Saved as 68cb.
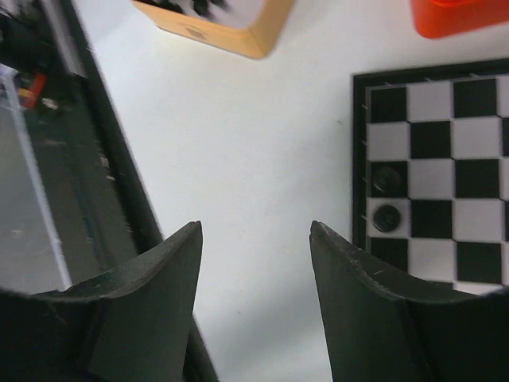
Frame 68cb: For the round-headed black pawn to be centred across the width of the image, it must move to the left.
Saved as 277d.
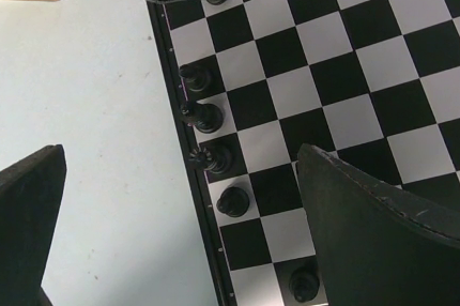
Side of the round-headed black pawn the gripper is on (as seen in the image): left
